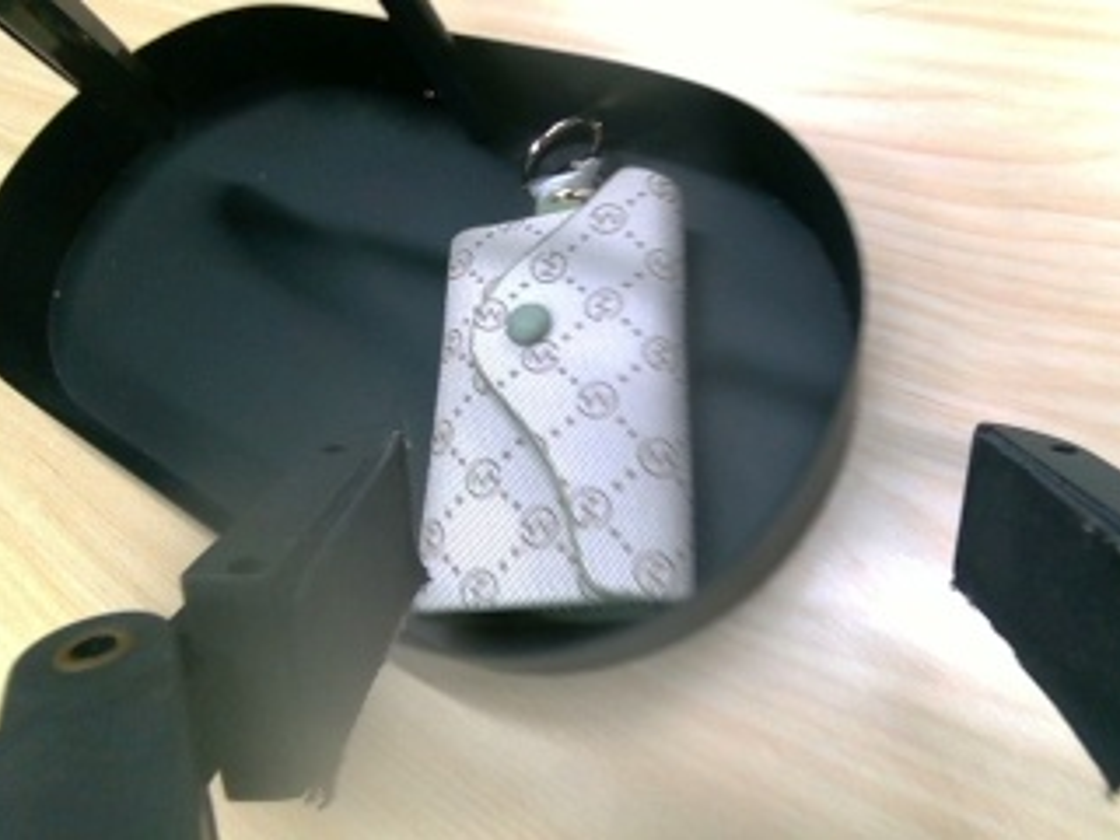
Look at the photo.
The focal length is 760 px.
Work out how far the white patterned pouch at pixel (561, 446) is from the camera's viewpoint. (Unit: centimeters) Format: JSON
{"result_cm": 16}
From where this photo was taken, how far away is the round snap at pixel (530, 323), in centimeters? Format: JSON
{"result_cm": 17}
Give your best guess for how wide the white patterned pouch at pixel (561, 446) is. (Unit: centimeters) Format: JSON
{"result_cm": 6}
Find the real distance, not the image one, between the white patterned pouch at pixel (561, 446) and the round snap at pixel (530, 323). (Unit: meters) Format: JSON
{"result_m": 0.03}
